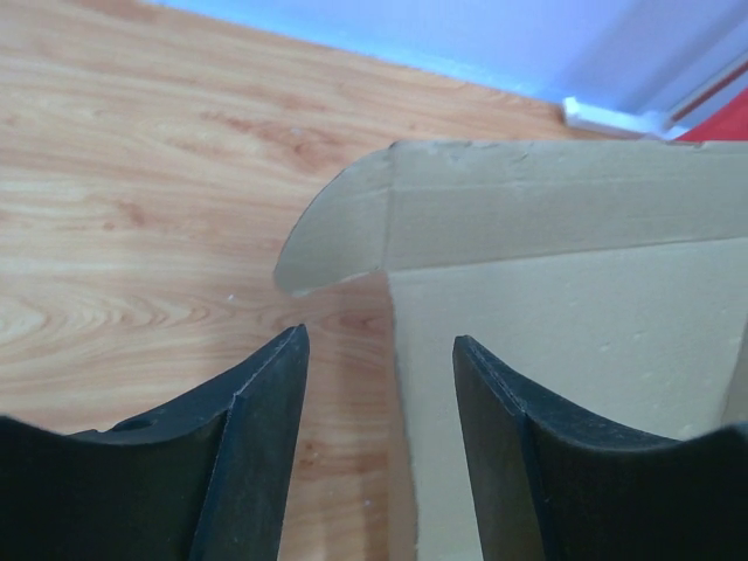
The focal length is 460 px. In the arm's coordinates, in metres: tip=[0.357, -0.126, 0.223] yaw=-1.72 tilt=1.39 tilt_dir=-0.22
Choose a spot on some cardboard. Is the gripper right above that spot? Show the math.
Cardboard: at (588, 257)
Spot straight below the gripper: (269, 443)
Error right in the picture ≈ 0.123 m
Error up in the picture ≈ 0.075 m
Picture right, in the arm's axes = (cos(yaw), sin(yaw)) = (cos(-1.72), sin(-1.72)) = (-0.149, -0.989)
Picture up, in the arm's axes = (-sin(yaw), cos(yaw)) = (0.989, -0.149)
Move = error right · picture right + error up · picture up = 0.123 · (-0.149, -0.989) + 0.075 · (0.989, -0.149) = (0.056, -0.133) m
Target = tip + move = (0.357, -0.126) + (0.056, -0.133) = (0.413, -0.259) m
Distance to move = √(0.056² + (-0.133)²) = 0.144 m
Lined up (within 0.02 m)? 0.144 ≥ 0.02, so no
